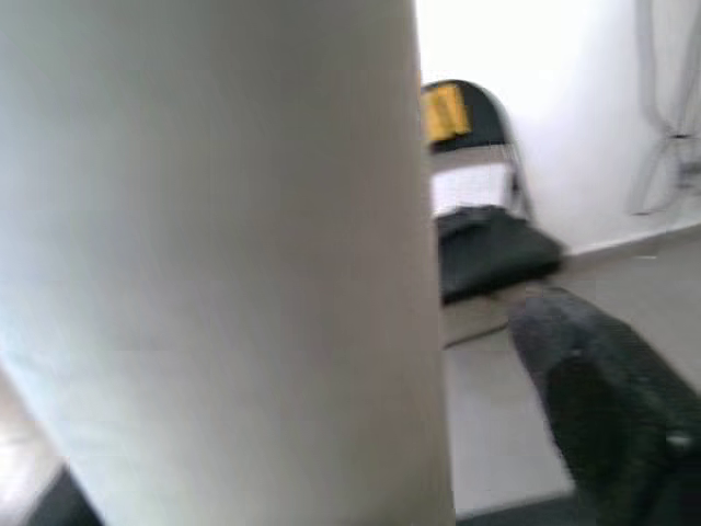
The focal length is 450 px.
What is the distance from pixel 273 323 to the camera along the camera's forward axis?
0.052 meters

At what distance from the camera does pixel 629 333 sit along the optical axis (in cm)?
7.5

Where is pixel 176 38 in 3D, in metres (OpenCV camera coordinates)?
(-0.015, -0.019, 0.039)

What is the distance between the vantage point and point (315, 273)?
5.0 centimetres

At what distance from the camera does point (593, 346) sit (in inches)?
2.83

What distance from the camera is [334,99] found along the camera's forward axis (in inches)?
1.63

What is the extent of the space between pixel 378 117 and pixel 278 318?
0.98 inches

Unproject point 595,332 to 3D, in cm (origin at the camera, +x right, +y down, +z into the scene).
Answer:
(4.1, 1.2, 7.4)

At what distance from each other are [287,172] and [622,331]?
0.064 metres

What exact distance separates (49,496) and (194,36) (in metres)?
0.073

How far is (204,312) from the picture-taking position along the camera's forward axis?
2.03 inches

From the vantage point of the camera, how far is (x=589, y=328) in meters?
0.075

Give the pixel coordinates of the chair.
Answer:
[482, 219]

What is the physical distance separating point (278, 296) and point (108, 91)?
0.086 ft

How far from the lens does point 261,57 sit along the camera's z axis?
3.9 centimetres
